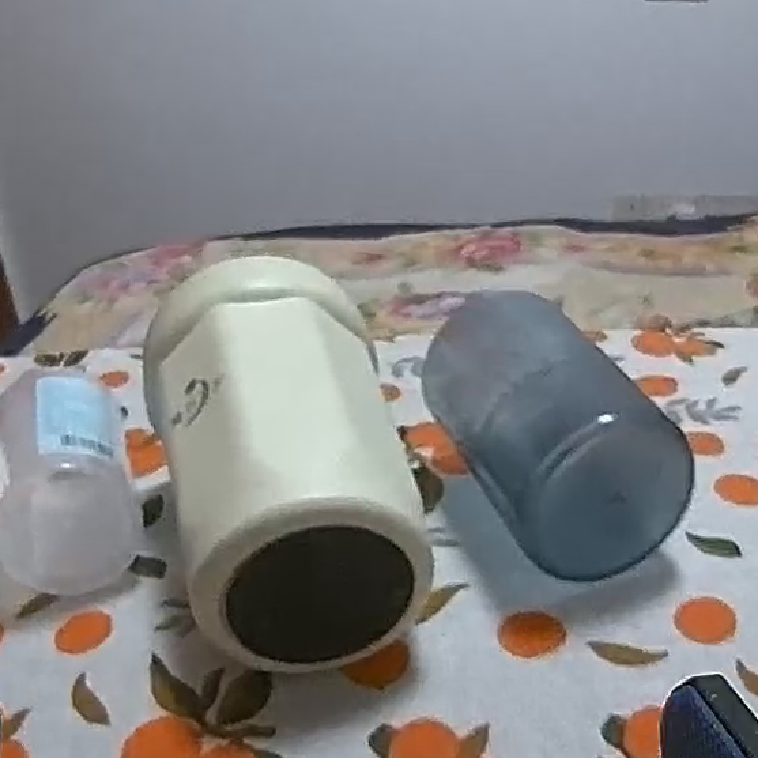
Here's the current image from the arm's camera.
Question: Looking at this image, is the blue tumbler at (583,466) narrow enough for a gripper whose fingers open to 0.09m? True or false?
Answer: True

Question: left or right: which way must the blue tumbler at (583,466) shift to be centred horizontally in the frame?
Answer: Left

